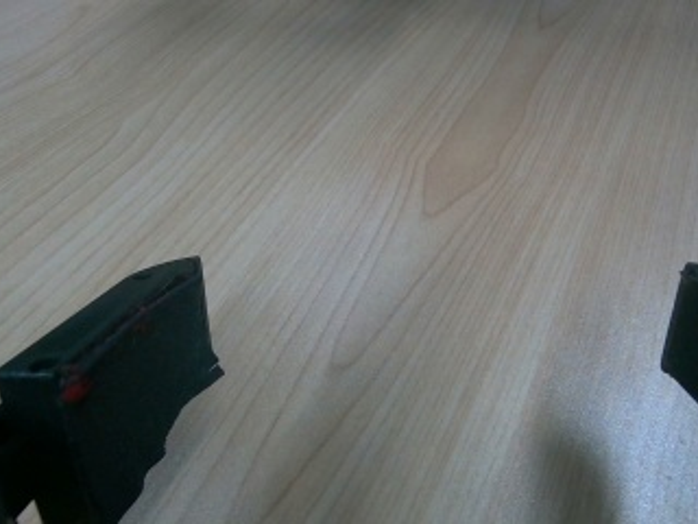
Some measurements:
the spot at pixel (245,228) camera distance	158mm
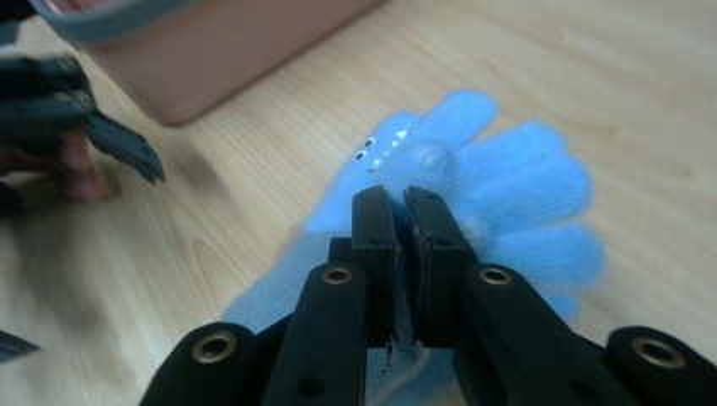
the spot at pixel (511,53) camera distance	261mm
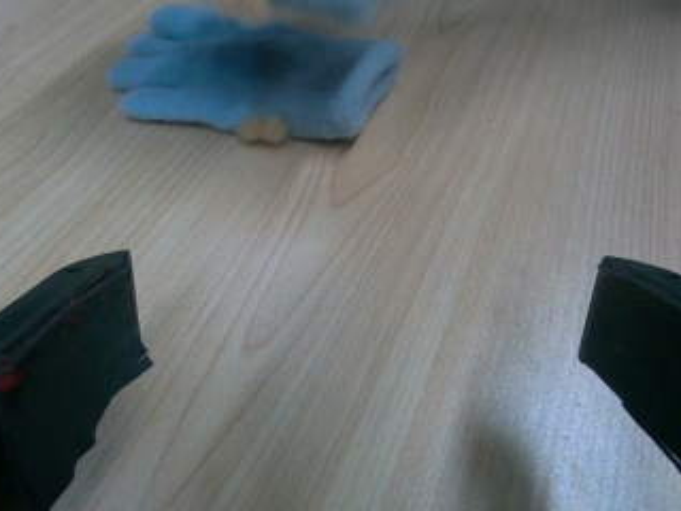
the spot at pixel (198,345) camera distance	128mm
